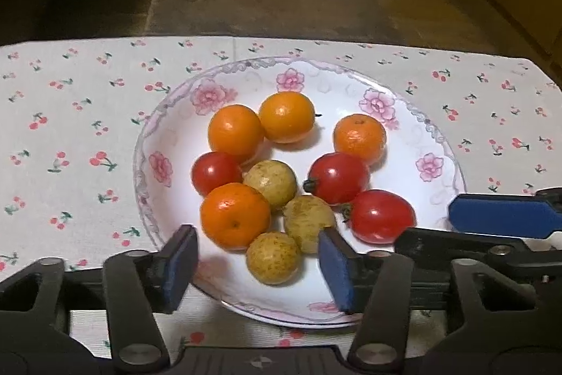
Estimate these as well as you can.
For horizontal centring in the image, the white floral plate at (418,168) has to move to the left.
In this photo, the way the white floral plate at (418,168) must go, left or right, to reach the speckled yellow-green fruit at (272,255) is left.
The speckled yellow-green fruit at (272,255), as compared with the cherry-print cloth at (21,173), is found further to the right in the image.
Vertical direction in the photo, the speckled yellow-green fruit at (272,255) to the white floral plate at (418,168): up.
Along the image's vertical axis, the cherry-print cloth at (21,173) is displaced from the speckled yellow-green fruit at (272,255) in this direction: up.
